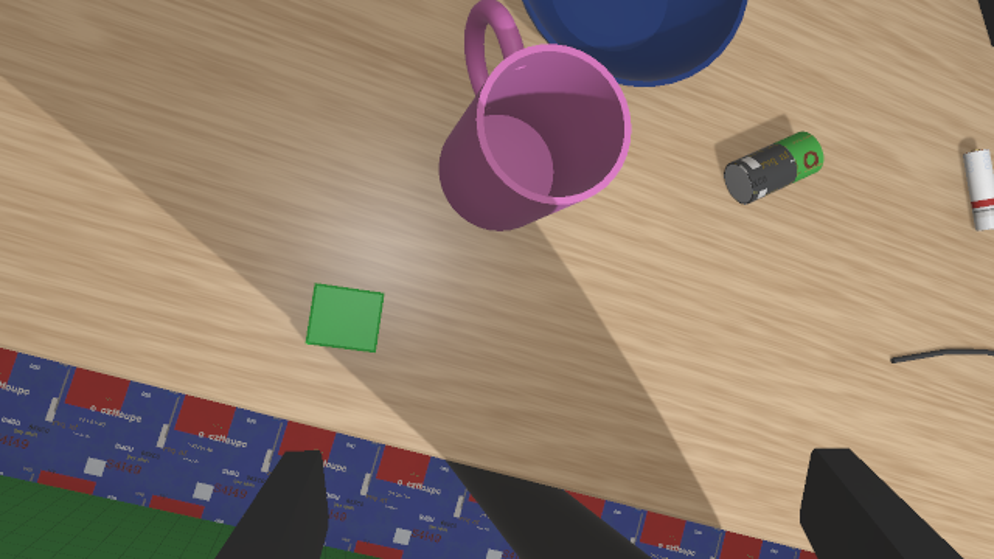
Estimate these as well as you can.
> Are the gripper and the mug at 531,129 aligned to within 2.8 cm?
yes
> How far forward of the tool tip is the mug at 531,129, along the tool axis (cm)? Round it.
31
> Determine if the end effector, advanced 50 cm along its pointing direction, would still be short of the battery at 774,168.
no
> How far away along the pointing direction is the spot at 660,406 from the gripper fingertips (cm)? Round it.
27
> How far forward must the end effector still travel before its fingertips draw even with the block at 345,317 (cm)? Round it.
24
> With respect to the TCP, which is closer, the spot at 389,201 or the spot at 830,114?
spot at 389,201
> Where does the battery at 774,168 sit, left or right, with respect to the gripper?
right
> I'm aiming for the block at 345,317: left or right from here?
left
